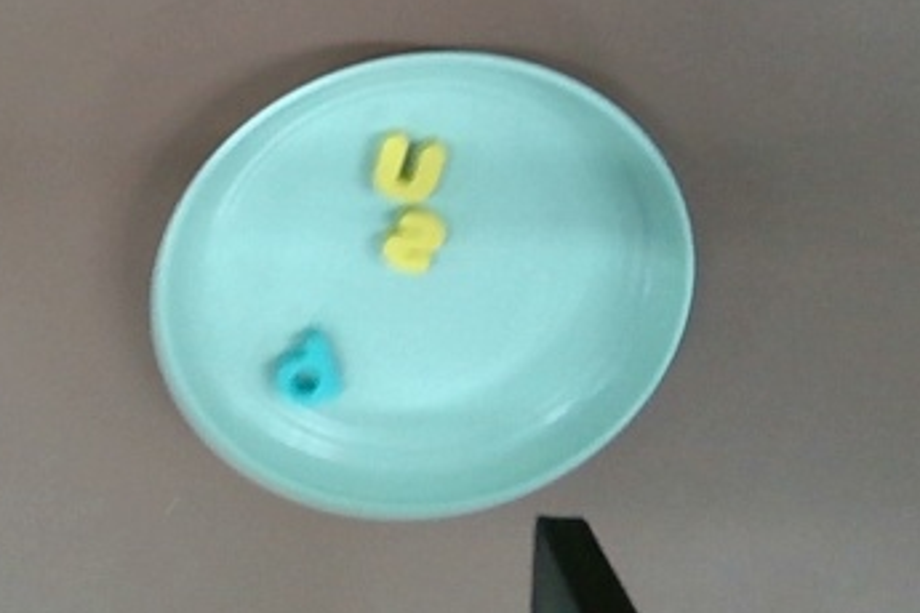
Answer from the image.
Identify whether the blue plate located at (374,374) is left or right of the gripper in the image.
right
Teleop check — nudging the hand 20 inches forward, would it still be short of the blue plate?
no
